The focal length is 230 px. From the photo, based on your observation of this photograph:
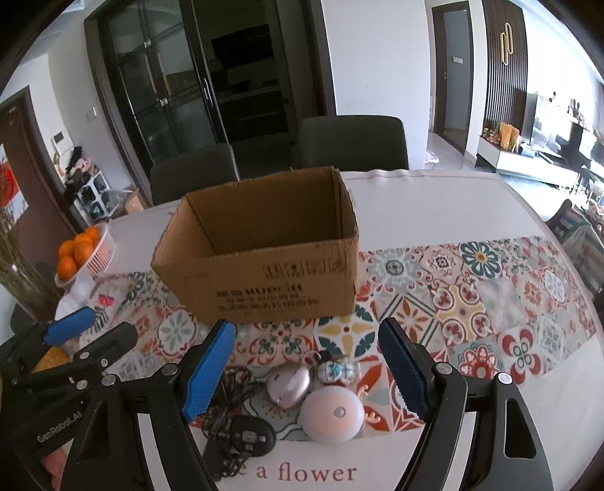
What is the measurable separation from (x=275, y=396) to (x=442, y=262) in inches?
13.10

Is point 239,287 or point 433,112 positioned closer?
point 239,287

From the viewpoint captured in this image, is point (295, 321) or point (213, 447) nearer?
point (213, 447)

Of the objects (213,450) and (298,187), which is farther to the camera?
(298,187)

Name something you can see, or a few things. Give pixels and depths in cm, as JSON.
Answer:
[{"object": "round white puck", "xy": [332, 416], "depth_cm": 20.2}, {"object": "small blue-white charm", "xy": [334, 368], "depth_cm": 24.7}, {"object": "pink mouse", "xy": [289, 385], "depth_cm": 23.5}, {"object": "open carton", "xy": [264, 272], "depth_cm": 23.2}, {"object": "patterned runner", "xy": [464, 302], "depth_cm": 29.4}, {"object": "table", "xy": [491, 212], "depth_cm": 41.9}]

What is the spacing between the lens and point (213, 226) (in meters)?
0.367

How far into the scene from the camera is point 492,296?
0.289 m

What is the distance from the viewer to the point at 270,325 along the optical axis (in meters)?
0.325

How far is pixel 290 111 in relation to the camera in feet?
4.437

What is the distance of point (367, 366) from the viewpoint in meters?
0.265

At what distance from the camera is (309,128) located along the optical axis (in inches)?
26.84

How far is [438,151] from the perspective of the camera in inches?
90.25

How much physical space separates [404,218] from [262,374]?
0.387 m

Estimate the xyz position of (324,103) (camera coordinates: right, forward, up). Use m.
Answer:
(0.110, 1.134, 0.912)

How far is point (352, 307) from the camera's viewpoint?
298mm

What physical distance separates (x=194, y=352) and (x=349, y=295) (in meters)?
0.216

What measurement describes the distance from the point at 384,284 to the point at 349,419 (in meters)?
0.208

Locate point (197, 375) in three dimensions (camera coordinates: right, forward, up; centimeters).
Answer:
(-3.7, 6.7, -4.0)
